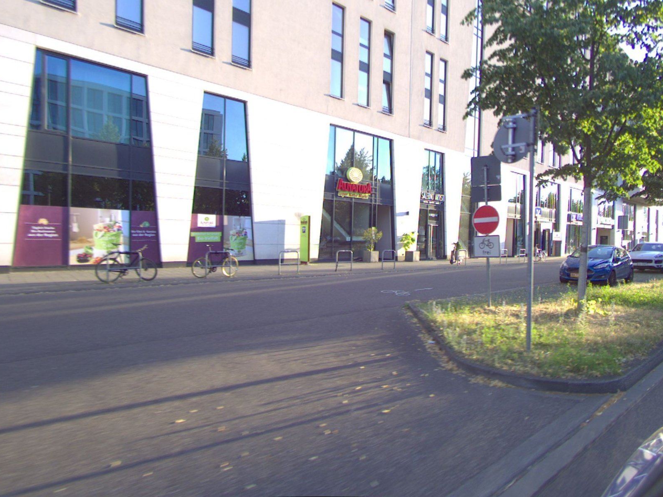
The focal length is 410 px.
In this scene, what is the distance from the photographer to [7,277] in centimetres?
1119

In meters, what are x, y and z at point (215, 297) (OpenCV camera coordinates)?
(-2.77, 1.11, 9.75)

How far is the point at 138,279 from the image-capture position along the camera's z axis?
461 inches

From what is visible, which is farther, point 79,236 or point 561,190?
point 561,190

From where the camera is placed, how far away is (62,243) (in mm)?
13315

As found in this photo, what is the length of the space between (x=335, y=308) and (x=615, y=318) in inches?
193

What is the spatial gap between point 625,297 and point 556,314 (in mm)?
3386

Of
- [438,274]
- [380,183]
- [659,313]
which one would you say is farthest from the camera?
[380,183]

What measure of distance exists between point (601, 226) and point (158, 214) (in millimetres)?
58247

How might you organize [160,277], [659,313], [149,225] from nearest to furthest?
1. [659,313]
2. [160,277]
3. [149,225]

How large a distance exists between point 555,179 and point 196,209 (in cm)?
1275

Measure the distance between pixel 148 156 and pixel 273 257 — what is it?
6610 mm

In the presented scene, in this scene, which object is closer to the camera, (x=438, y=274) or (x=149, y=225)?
(x=149, y=225)

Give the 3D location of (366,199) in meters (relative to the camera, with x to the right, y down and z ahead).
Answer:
(1.90, -2.60, 22.67)

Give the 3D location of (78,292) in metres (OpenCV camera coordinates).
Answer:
(-6.00, 0.99, 9.62)

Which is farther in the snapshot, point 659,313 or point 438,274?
point 438,274

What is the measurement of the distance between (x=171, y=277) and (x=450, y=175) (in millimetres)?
20720

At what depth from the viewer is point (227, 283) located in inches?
471

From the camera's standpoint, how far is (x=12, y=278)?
11.0m

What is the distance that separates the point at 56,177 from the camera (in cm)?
1310

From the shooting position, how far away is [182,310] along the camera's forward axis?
316 inches

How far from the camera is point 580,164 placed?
776 centimetres

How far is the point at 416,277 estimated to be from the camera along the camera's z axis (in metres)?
15.5
